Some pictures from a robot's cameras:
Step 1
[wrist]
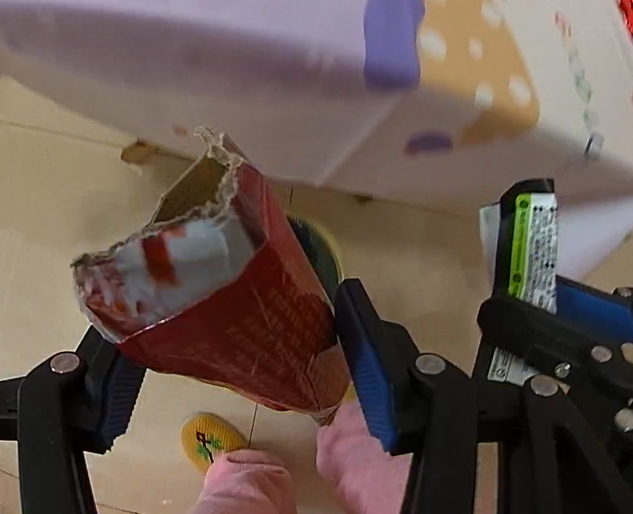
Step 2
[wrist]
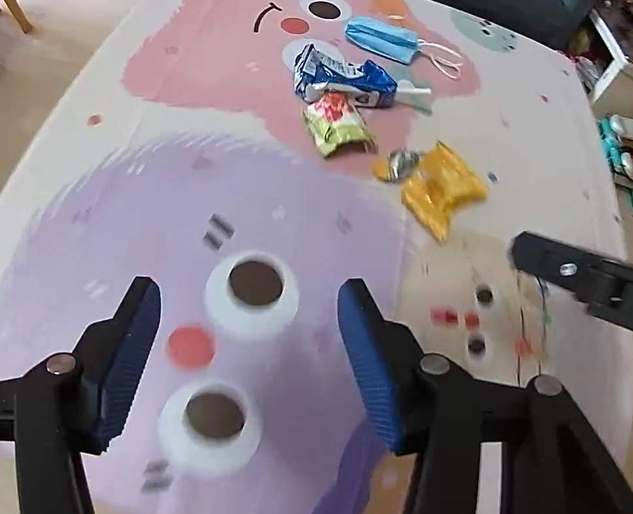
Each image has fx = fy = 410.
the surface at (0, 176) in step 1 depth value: 0.68 meters
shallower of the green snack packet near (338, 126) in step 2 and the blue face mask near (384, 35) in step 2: the green snack packet
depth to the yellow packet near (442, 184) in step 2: 0.39 meters
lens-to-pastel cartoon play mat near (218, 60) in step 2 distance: 0.42 meters
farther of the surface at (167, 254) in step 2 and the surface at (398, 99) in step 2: the surface at (398, 99) in step 2
